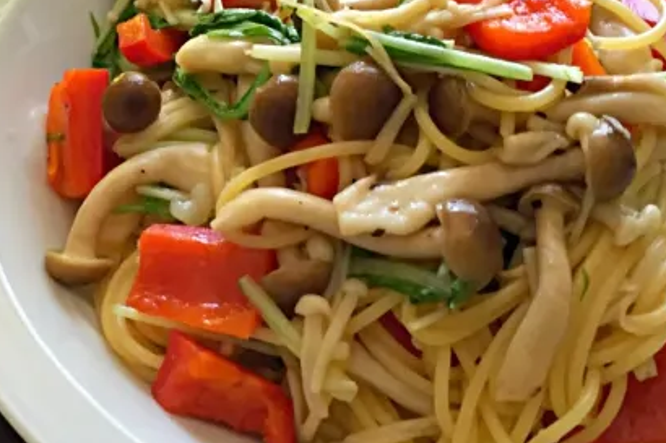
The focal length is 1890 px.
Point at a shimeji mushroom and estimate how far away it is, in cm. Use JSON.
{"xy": [119, 195], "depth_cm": 38.9}
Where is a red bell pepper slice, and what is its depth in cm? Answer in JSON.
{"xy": [658, 416], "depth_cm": 36.0}
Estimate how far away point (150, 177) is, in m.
0.390
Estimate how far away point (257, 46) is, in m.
0.390
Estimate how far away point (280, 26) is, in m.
0.396
